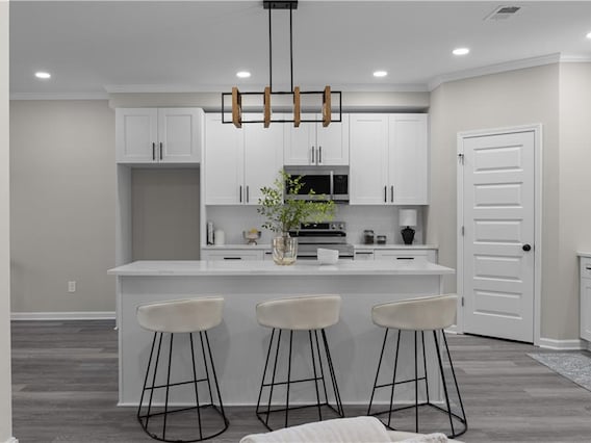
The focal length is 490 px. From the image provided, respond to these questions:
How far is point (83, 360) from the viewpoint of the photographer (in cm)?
418

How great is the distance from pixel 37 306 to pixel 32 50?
9.94ft

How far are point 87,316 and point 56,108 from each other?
99.7 inches

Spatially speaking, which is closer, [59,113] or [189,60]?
[189,60]

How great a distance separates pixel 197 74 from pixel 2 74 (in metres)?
3.15

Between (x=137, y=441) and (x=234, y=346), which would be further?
(x=234, y=346)

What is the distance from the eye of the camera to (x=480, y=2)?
11.6 feet

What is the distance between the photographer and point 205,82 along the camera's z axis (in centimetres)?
545

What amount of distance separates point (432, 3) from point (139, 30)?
229 cm

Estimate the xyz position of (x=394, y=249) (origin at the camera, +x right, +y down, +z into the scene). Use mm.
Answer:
(1099, 305, 5474)

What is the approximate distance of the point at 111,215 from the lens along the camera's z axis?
587cm

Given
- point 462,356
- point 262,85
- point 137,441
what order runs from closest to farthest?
1. point 137,441
2. point 462,356
3. point 262,85

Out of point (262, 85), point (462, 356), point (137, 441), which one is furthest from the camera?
point (262, 85)

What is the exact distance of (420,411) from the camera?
3152mm

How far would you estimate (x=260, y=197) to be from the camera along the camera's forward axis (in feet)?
18.6

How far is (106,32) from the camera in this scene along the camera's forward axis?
4009 mm

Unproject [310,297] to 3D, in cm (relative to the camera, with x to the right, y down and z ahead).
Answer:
(9, 44, 282)

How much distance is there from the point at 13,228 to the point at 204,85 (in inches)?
113

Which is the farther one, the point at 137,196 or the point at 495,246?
the point at 137,196

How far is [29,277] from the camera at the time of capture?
19.1 ft

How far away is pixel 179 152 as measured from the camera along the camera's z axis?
5517 mm

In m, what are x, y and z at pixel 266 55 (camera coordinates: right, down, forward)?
(-0.27, -1.56, 4.61)

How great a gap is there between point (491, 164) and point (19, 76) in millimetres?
5021
